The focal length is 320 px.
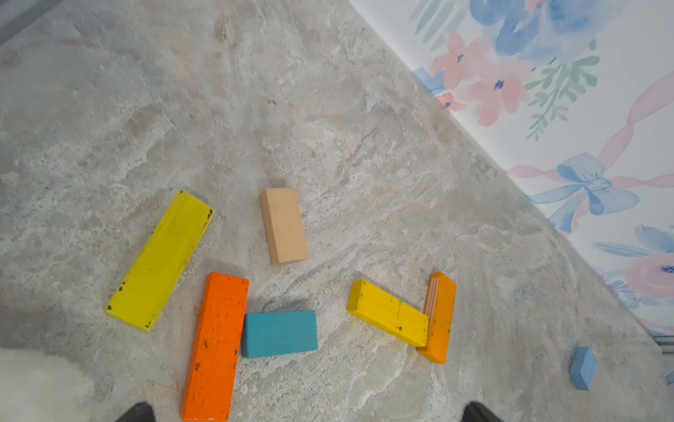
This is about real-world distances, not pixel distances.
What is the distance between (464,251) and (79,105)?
414 mm

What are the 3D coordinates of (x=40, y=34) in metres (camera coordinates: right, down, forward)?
(-0.203, -0.113, 0.209)

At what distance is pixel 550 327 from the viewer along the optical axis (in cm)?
49.0

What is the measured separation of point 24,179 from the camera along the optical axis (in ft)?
0.592

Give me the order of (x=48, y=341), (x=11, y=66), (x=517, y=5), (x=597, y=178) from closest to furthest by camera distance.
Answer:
(x=48, y=341) → (x=11, y=66) → (x=517, y=5) → (x=597, y=178)

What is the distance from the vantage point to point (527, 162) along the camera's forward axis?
55.3 centimetres

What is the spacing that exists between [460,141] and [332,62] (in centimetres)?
22.5

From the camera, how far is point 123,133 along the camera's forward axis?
0.726 ft

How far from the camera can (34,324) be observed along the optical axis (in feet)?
0.537

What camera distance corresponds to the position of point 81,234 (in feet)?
0.621

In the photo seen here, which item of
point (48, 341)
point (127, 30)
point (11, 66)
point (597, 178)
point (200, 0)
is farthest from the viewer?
point (597, 178)

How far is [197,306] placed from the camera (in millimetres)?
219

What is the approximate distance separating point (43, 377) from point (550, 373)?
21.88 inches

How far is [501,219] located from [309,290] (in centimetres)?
34.8

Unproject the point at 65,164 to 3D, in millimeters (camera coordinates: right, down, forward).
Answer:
(-177, -28, 195)

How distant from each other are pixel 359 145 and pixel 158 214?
0.718ft

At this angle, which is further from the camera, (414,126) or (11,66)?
(414,126)

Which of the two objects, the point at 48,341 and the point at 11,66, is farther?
the point at 11,66

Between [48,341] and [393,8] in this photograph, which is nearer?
[48,341]

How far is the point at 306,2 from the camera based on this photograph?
14.83 inches

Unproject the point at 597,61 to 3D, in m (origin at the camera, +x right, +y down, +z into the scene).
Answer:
(0.313, -0.168, 0.428)

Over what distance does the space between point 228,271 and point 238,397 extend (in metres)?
0.085

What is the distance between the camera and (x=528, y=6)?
407mm
